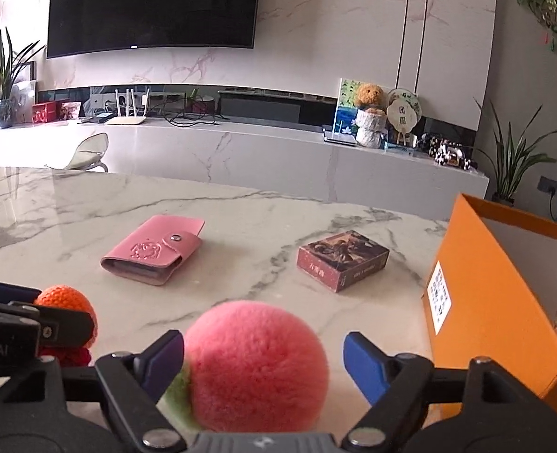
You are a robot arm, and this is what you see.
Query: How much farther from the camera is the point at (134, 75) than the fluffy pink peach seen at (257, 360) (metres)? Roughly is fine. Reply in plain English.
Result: Just about 1.52 metres.
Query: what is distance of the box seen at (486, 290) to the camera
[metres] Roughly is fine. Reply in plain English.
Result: Around 0.19 metres.
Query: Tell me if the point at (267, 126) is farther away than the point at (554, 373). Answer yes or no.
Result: yes
